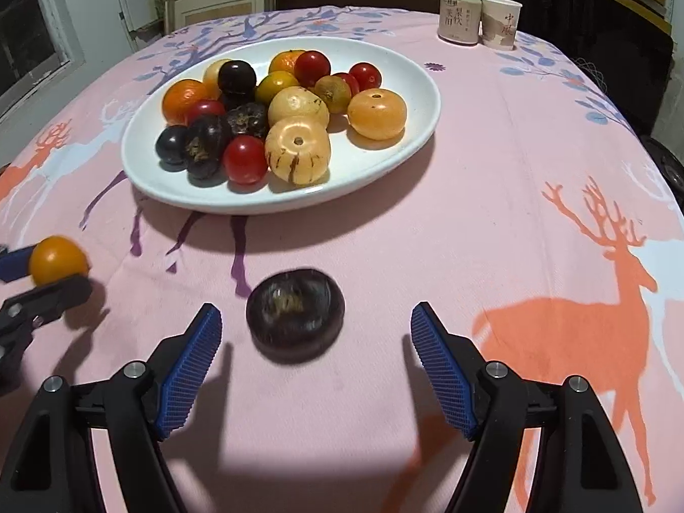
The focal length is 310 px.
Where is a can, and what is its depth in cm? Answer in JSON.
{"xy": [458, 15], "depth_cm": 34.4}
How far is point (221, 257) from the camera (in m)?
0.173
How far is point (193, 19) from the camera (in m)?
1.204
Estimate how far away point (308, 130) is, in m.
0.174
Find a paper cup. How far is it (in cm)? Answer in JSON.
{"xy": [500, 21], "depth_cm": 33.3}
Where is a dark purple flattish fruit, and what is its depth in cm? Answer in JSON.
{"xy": [296, 319], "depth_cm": 12.3}
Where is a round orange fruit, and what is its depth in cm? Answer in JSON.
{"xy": [58, 259], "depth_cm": 12.1}
